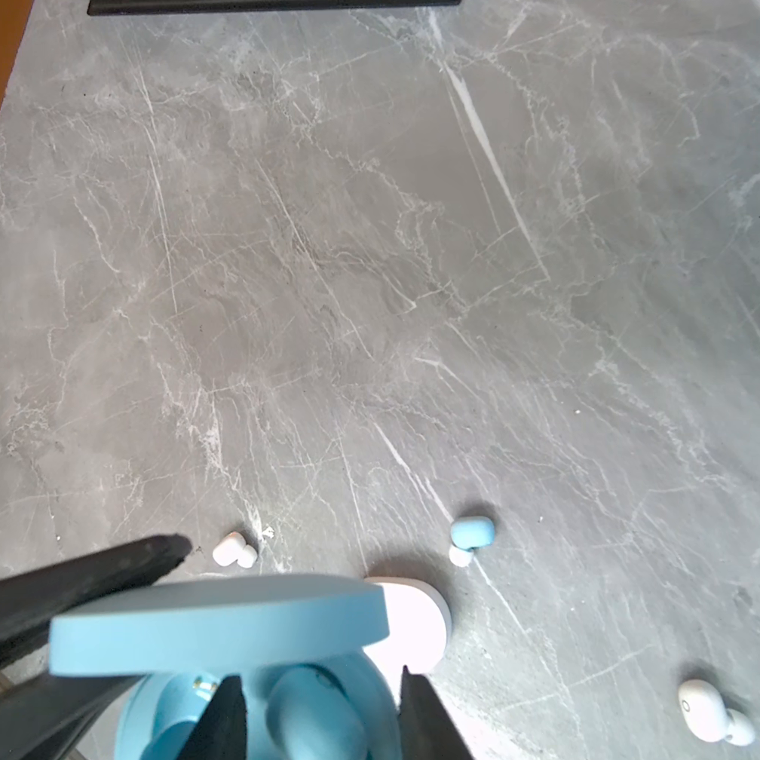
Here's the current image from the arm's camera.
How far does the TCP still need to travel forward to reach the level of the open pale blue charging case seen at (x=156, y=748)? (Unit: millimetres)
6 mm
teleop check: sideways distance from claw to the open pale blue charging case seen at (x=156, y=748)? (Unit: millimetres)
Left 37 mm
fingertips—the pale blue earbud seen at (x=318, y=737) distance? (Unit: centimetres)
0.6 cm
